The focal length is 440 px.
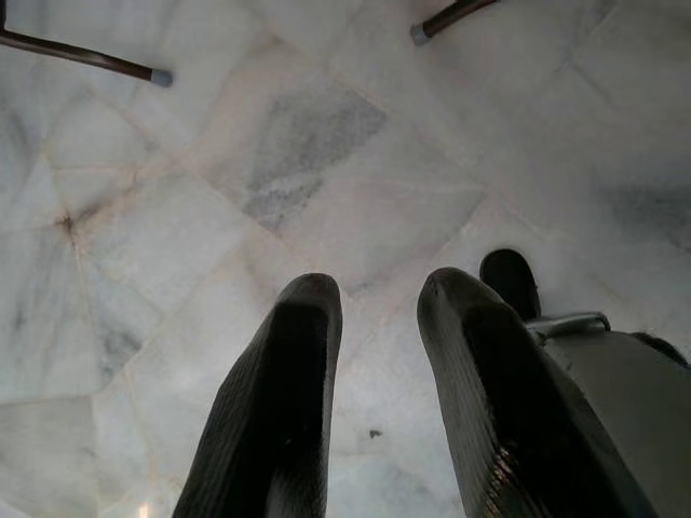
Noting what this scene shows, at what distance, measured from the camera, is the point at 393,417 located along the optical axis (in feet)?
2.194

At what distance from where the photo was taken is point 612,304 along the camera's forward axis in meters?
0.602

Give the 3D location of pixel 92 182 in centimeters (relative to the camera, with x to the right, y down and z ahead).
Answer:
(-47.0, -13.8, 80.5)

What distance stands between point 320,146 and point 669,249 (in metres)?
0.511

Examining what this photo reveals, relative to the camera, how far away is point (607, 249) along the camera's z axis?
0.601 metres

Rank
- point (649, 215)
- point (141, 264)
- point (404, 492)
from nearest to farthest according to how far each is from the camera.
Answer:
point (649, 215) → point (404, 492) → point (141, 264)

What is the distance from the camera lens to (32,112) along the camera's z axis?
843 mm

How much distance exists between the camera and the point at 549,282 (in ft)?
2.022

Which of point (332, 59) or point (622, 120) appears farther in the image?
point (332, 59)

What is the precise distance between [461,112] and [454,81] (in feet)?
0.155

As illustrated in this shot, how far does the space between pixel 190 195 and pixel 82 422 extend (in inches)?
19.11

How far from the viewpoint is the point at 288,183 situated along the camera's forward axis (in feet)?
2.297

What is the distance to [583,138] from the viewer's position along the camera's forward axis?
0.603m

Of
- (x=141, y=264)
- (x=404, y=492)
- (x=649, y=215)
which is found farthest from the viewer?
(x=141, y=264)

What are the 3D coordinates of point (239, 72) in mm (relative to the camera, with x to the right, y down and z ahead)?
(-179, -303, 718)

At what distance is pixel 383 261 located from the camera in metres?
0.668

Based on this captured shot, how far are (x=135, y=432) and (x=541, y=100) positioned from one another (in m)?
0.867

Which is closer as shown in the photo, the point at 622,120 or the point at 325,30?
the point at 622,120

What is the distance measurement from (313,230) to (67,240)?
487 millimetres

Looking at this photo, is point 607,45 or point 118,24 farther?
point 118,24

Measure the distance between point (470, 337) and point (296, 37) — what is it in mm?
728

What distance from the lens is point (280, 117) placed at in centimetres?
70.1

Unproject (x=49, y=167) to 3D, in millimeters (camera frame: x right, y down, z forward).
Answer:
(-569, -172, 833)
